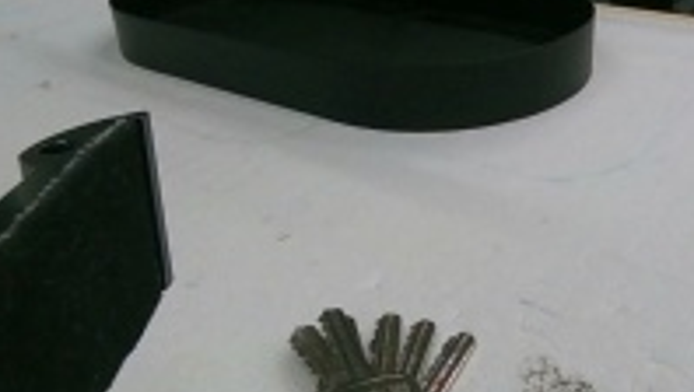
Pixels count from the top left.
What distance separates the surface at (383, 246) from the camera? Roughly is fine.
25cm
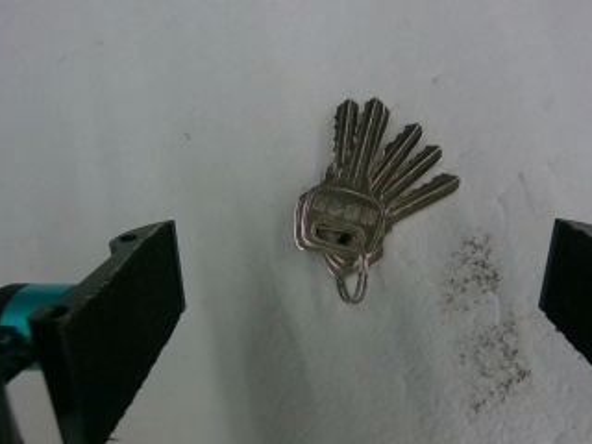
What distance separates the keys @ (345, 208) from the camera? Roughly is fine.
12cm
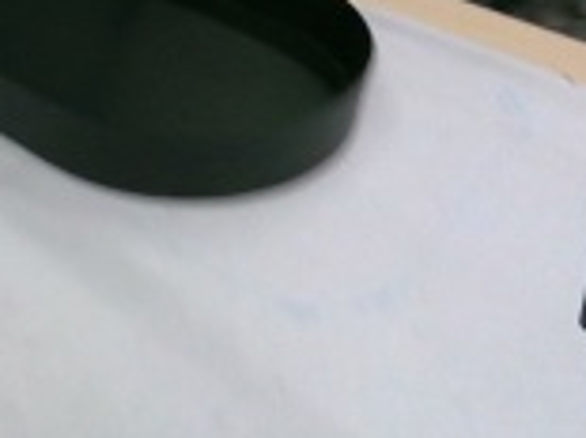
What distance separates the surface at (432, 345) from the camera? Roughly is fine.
27cm
